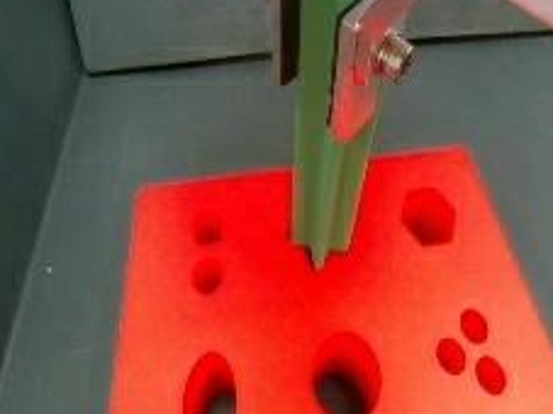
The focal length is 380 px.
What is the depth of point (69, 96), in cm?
36.3
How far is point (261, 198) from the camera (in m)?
0.252
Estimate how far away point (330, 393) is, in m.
0.232
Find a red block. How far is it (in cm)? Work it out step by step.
Pixel: (432, 317)
Opposite edges: (123, 312), (537, 312)
Size in pixels = 537 - 123 = 414 px
Physical size ≈ 23.0 cm
Depth = focal length * physical size / size in pixels = 380 * 23.0 / 414 = 21.1 cm
